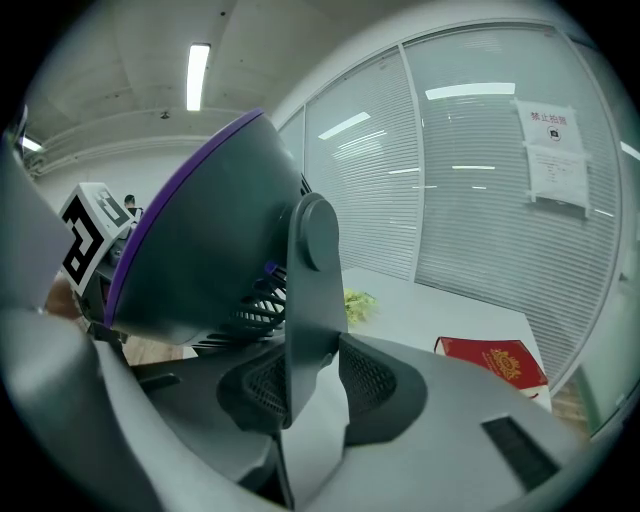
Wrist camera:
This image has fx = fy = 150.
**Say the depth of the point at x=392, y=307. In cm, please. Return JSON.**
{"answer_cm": 54.4}

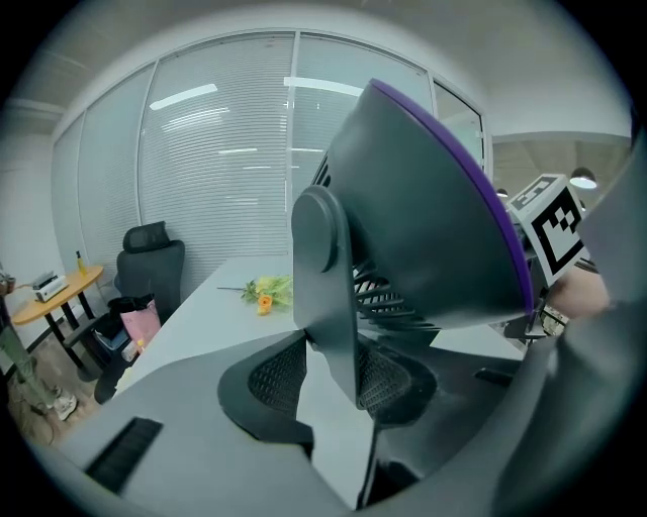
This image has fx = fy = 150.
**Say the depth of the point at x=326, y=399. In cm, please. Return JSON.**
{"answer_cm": 21.5}

